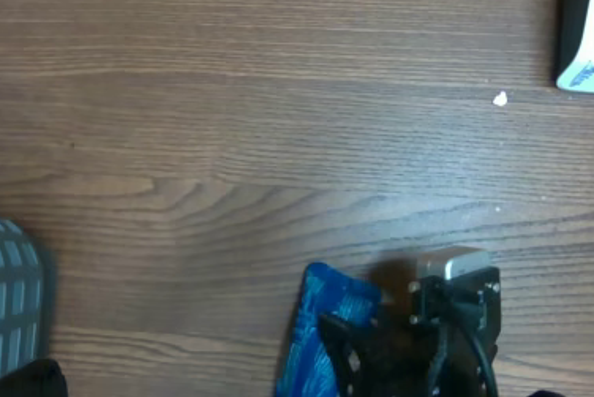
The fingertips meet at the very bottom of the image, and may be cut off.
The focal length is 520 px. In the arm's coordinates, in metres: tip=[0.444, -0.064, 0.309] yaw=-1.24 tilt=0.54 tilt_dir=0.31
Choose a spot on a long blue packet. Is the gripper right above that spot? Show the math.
Long blue packet: at (338, 294)
Where the gripper would land: (322, 286)
Offset right in the image ≈ 0.011 m
Offset up in the image ≈ -0.004 m
Image right, in the arm's axes = (cos(yaw), sin(yaw)) = (cos(-1.24), sin(-1.24)) = (0.325, -0.946)
Image up, in the arm's axes = (-sin(yaw), cos(yaw)) = (0.946, 0.325)
Move = offset right × image right + offset up × image up = 0.011 × (0.325, -0.946) + (-0.004) × (0.946, 0.325) = (0.000, -0.012) m
New position = tip + move = (0.444, -0.064) + (0.000, -0.012) = (0.444, -0.076) m
Distance to move = √(0.000² + (-0.012)²) = 0.012 m
Lined up (within 0.02 m)? 0.012 < 0.02, so yes
